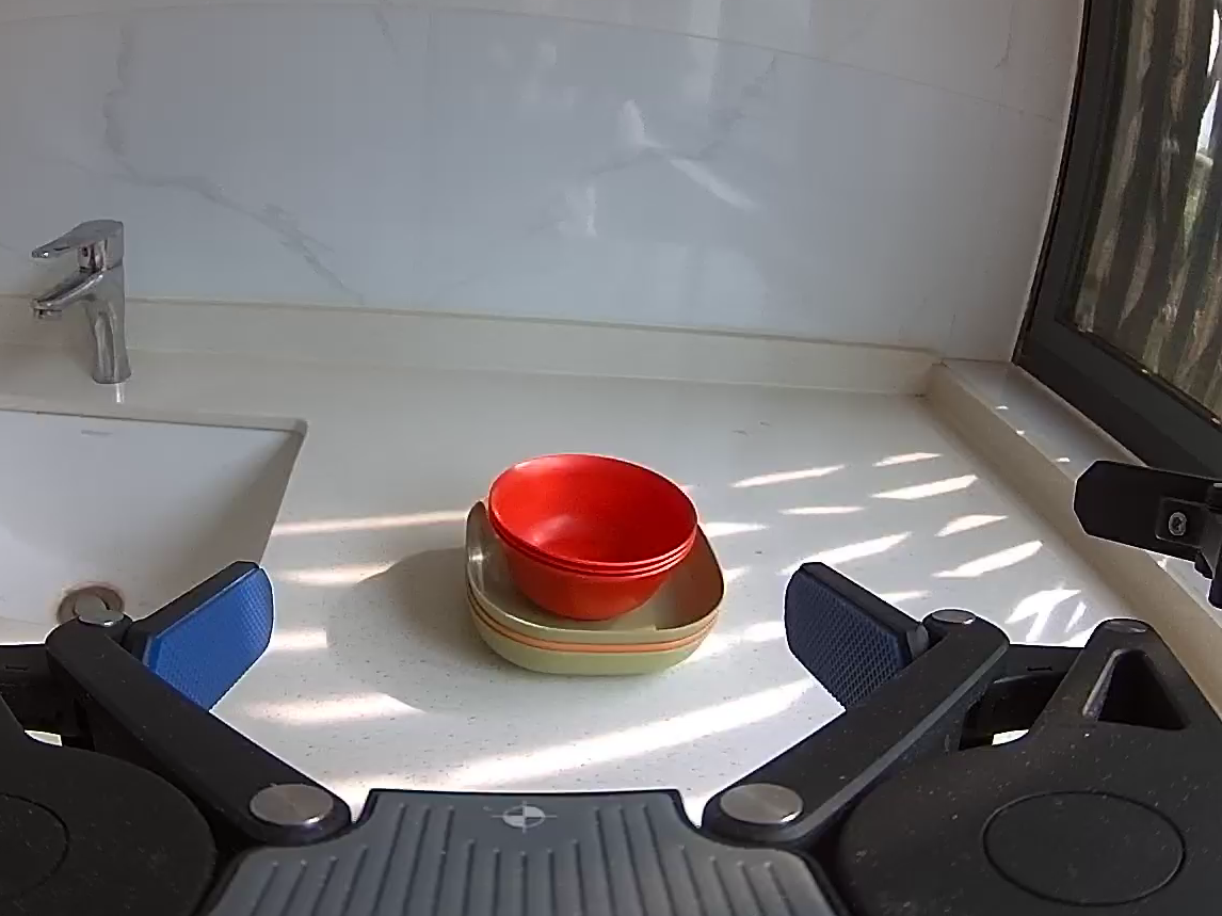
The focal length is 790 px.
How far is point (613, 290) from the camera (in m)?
0.671
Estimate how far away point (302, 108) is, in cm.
57.5
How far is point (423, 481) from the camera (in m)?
0.553
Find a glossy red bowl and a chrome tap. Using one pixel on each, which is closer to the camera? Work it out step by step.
Glossy red bowl: pixel (583, 514), depth: about 41.6 cm
Chrome tap: pixel (98, 288), depth: about 57.2 cm
Compare the depths: 41.6 < 57.2
Closer: glossy red bowl
